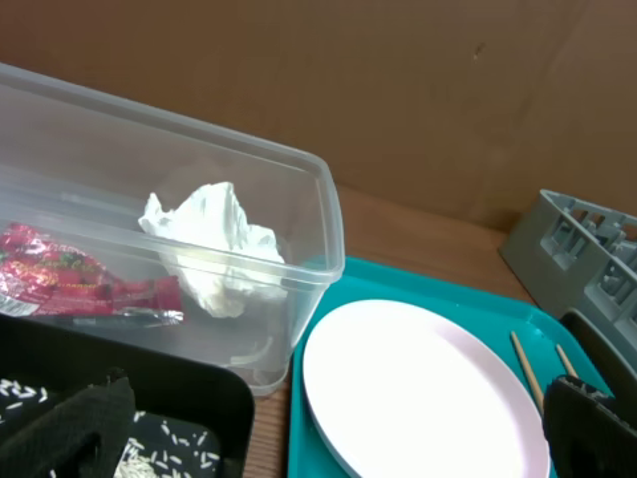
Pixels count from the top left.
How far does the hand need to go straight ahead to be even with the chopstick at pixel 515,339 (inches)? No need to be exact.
Approximately 11in.
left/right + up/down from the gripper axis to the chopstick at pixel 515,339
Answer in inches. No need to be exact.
7in right / 8in down.
